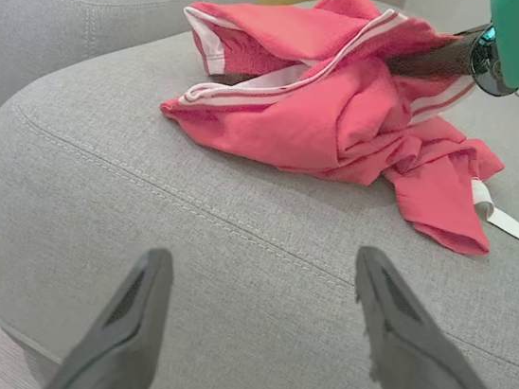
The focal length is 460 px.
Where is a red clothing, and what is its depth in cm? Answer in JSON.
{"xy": [326, 107], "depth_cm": 31.9}
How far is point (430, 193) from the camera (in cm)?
34.6
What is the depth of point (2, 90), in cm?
67.7
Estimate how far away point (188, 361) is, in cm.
35.5
